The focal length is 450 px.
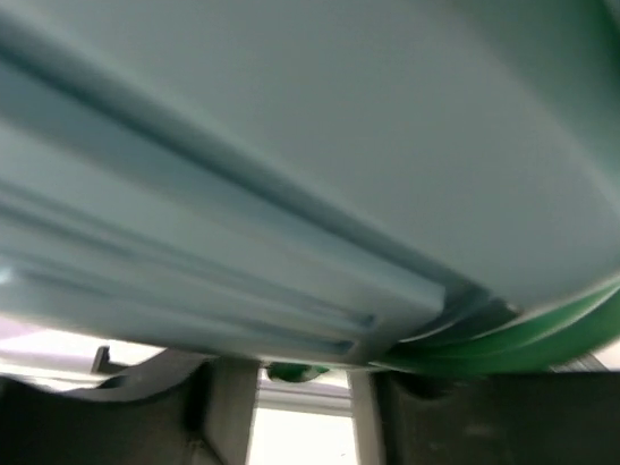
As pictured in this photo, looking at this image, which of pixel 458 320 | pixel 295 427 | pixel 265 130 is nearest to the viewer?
pixel 265 130

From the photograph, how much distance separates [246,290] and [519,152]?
4.1 centimetres

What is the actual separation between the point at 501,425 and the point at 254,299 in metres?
0.041

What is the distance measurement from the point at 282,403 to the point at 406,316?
0.749m

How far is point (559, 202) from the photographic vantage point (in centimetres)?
6.0

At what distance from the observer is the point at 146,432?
0.052 metres

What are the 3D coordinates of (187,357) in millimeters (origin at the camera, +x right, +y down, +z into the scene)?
(-23, 24, 85)

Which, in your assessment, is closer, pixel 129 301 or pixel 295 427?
pixel 129 301

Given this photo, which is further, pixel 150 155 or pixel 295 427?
pixel 295 427

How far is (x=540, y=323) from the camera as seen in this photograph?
76mm

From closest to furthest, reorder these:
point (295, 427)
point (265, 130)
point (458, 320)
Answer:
point (265, 130) → point (458, 320) → point (295, 427)

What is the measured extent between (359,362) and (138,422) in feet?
0.144

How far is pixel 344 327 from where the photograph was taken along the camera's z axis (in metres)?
0.074

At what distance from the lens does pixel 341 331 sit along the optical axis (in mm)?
75

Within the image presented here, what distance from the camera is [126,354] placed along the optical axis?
43.1 cm

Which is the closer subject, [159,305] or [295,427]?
[159,305]

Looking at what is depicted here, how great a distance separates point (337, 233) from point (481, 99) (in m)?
0.024

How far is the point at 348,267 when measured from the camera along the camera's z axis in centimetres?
6.3

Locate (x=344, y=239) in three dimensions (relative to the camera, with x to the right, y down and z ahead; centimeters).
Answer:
(0.5, 0.1, 6.2)

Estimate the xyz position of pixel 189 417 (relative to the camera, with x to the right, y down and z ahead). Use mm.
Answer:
(-18, 28, 68)

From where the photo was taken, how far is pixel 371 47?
0.152ft

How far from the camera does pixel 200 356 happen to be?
0.275 feet

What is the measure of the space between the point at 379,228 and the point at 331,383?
30.14 inches
